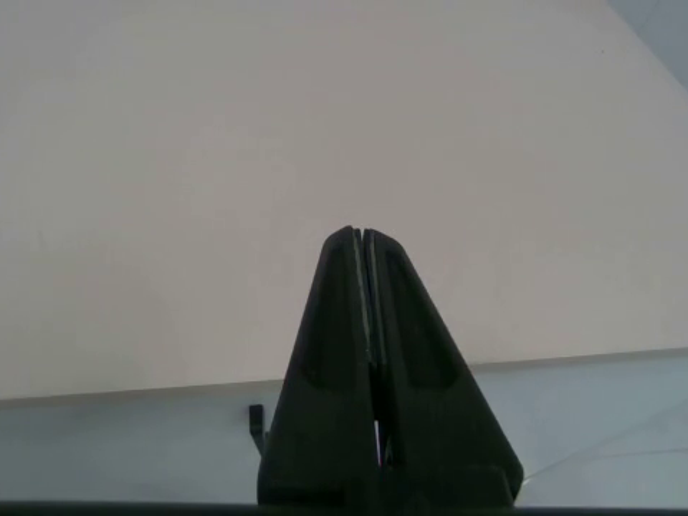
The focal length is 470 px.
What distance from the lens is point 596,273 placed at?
1.161 ft

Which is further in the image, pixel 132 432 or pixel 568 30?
pixel 568 30

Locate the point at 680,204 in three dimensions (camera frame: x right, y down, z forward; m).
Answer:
(0.276, -0.044, 0.394)

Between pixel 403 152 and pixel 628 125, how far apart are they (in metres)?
0.219

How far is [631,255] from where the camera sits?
0.363 metres

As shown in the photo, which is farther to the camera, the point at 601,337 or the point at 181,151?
the point at 181,151

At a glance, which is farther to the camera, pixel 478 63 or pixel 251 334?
pixel 478 63

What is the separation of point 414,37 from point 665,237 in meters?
0.330

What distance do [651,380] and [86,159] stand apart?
0.492 meters

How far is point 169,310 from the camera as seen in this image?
12.71 inches

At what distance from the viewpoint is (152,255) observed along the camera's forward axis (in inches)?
13.67

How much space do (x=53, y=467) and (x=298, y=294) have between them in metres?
0.269

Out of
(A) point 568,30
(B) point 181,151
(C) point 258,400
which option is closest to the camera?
(C) point 258,400

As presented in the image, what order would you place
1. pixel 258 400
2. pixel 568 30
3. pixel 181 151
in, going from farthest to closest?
pixel 568 30, pixel 181 151, pixel 258 400

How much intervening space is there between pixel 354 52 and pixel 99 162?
0.287 metres

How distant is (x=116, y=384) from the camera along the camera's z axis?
0.292m

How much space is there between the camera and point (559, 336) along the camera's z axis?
1.062 ft

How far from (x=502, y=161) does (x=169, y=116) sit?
1.009ft

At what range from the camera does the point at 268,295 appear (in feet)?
1.094

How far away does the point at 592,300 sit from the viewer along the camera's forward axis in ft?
1.117

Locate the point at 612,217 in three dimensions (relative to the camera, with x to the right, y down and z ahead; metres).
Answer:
(0.216, -0.033, 0.385)

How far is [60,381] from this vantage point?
291 mm

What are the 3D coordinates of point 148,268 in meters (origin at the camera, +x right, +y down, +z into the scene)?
(-0.144, 0.008, 0.341)
